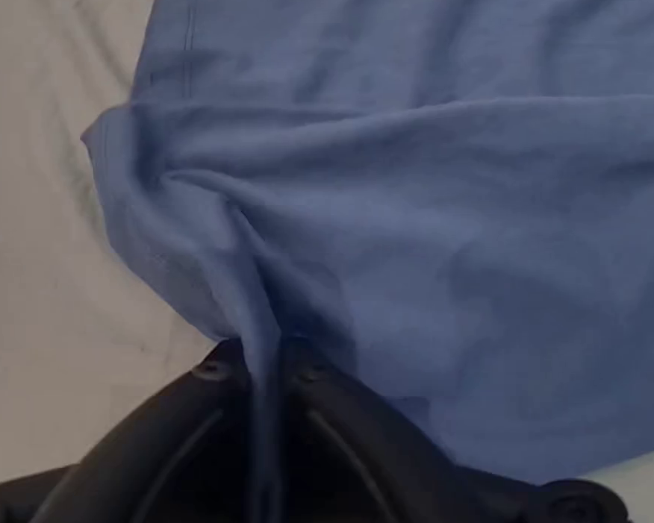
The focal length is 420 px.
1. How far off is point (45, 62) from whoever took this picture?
About 7.0 inches.
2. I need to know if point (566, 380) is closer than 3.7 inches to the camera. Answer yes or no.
No.
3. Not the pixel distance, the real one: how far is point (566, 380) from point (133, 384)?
About 5.4 inches.
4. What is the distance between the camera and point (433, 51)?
About 6.6 inches.
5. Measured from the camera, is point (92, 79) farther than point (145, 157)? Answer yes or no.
Yes.
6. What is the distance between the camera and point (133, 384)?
About 5.0 inches.
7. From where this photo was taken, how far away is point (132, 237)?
About 5.3 inches.
